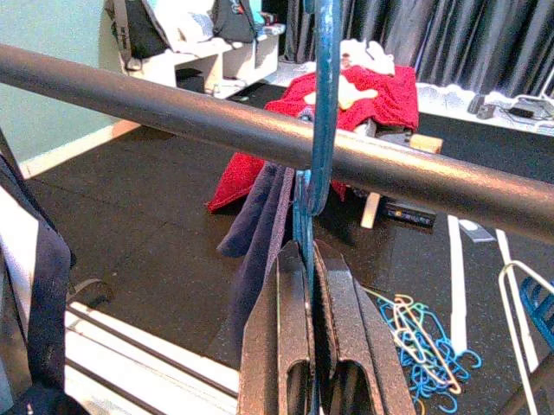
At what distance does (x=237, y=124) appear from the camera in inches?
5.54

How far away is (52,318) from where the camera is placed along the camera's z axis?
1.070 ft

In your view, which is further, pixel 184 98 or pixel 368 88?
pixel 368 88

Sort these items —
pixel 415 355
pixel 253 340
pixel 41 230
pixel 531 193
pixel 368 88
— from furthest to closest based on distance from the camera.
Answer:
pixel 368 88
pixel 415 355
pixel 41 230
pixel 531 193
pixel 253 340

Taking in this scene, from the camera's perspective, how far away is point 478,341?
3.642 feet

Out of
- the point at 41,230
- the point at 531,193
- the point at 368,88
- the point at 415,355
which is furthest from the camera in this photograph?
the point at 368,88

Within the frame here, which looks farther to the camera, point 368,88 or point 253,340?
point 368,88

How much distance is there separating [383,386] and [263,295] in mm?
31

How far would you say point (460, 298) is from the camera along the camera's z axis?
49.51 inches

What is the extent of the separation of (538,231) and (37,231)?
1.203 ft

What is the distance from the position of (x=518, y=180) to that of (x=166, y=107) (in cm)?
13.8

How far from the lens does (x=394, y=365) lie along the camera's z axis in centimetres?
6.7

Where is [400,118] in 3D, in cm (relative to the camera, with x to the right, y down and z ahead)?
(48.3, -34.0, 138.0)

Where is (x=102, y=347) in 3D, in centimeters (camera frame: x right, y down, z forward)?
(-51.4, 42.0, 103.2)

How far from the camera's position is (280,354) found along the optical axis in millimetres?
66

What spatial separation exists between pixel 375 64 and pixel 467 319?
1144 mm

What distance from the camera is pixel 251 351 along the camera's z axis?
0.070 m

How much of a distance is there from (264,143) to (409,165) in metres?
0.055

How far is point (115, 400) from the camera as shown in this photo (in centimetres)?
91.4

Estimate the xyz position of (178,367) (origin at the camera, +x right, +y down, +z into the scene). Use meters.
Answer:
(-0.279, 0.463, 0.993)

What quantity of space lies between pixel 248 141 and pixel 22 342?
0.974 ft

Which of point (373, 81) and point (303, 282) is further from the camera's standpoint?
point (373, 81)

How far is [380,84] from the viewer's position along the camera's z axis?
1.486 metres
